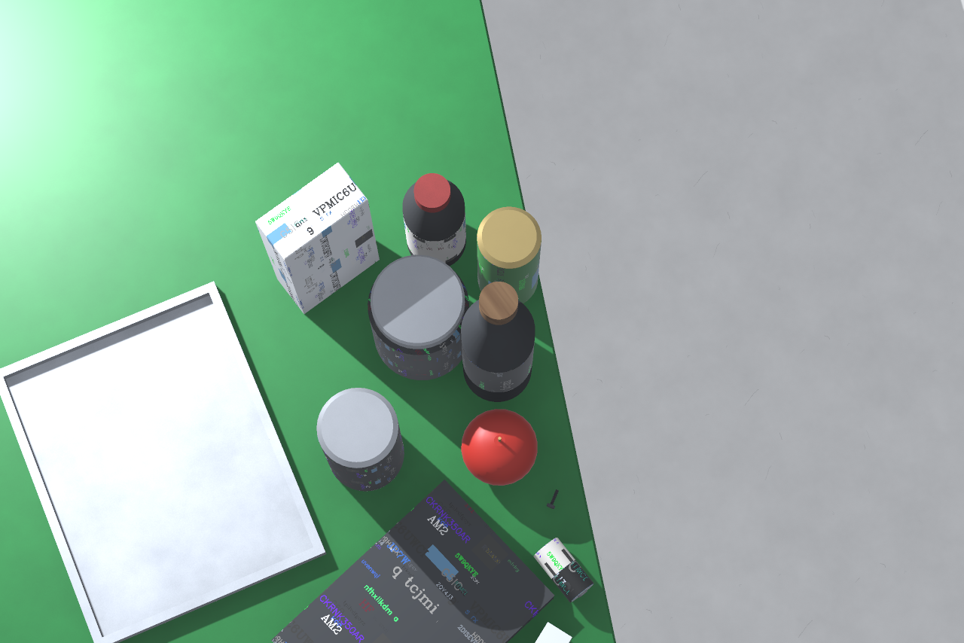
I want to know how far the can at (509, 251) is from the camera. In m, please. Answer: 1.62
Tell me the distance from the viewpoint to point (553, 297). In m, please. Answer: 2.40
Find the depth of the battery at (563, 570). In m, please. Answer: 1.66
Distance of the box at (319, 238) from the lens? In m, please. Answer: 1.59
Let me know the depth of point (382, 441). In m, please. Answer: 1.59
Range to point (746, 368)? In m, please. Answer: 2.38
